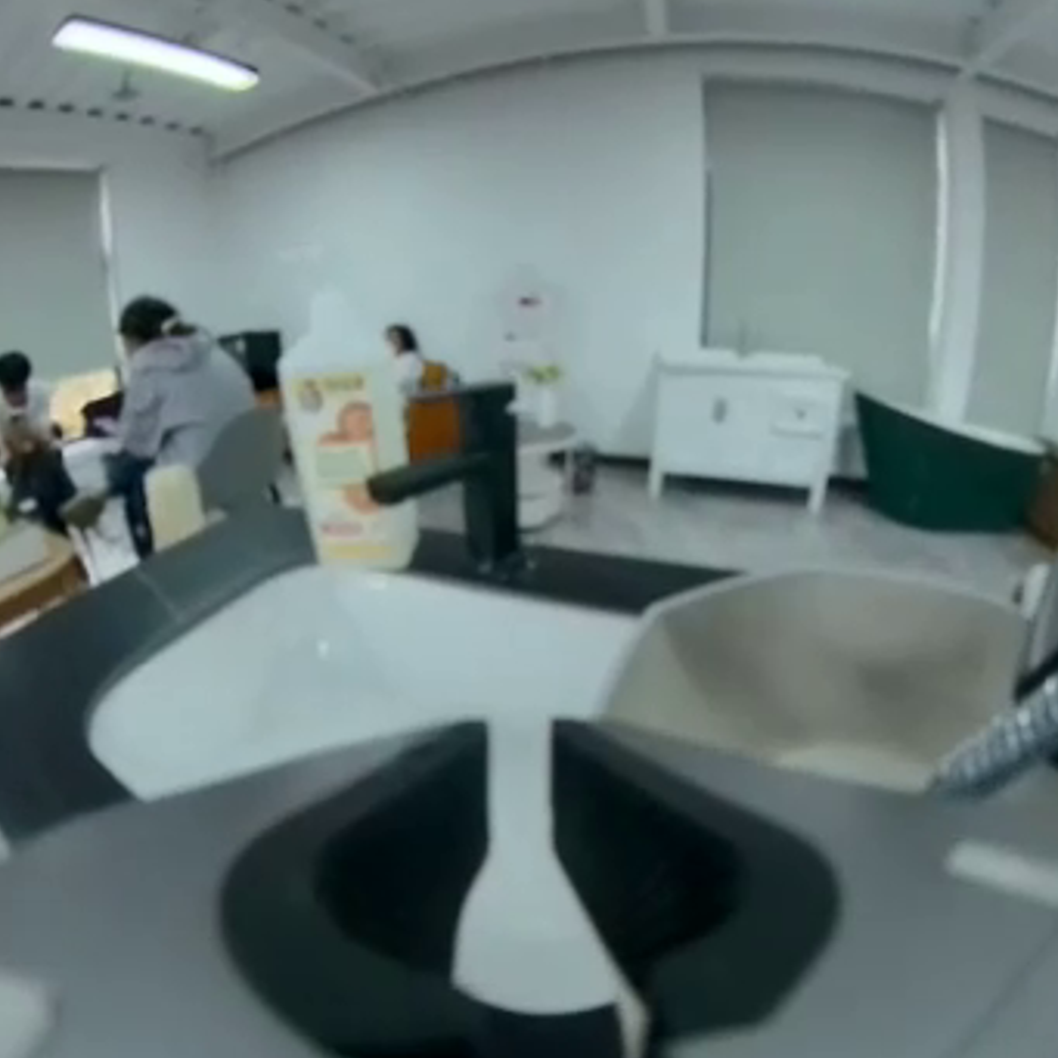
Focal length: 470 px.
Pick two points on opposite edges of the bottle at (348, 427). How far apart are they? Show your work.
Physical size ≈ 26.0 cm
Edges: (320, 296), (379, 566)
Apparent size = √((379 - 320)² + (566 - 296)²) = 276 px
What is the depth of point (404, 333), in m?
3.061
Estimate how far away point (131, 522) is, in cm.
151.4
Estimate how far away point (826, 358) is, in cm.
247.7
